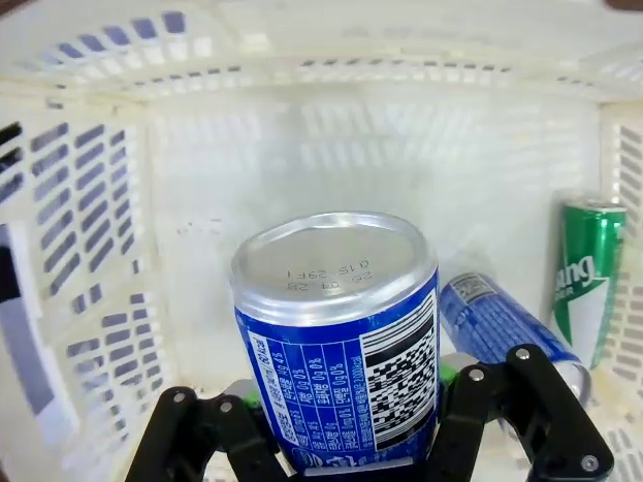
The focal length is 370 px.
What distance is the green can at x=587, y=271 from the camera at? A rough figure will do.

0.22 m.

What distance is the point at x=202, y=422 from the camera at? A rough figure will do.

0.10 m.

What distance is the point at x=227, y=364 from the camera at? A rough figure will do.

0.29 m.

